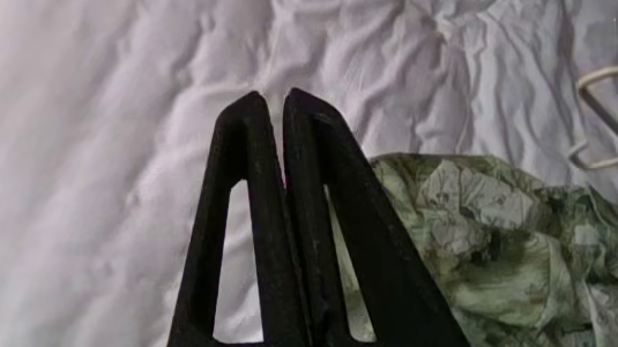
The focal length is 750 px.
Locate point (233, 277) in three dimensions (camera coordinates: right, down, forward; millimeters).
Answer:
(-67, 90, 643)

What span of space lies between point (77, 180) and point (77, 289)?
0.093 m

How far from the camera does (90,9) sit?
2.165 feet

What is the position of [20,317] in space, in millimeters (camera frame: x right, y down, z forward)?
(-223, 112, 549)

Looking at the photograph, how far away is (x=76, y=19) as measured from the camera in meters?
0.650

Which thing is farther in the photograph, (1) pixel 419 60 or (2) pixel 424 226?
(1) pixel 419 60

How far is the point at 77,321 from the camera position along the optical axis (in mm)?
570

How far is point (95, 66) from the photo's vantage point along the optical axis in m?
0.645

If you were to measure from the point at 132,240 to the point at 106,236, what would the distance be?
0.022 metres

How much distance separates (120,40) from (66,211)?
17.2 centimetres

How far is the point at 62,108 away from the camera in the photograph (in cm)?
61.8

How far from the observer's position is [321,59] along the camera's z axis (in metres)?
0.763

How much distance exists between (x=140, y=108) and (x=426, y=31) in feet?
1.149

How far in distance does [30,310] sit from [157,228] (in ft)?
0.416

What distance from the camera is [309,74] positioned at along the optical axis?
751 millimetres

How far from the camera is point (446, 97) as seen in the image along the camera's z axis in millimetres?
816

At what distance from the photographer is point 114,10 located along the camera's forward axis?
0.670 metres

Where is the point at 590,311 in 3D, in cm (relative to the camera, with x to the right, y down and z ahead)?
(26.9, 13.4, 76.2)

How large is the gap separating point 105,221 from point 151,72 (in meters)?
0.151
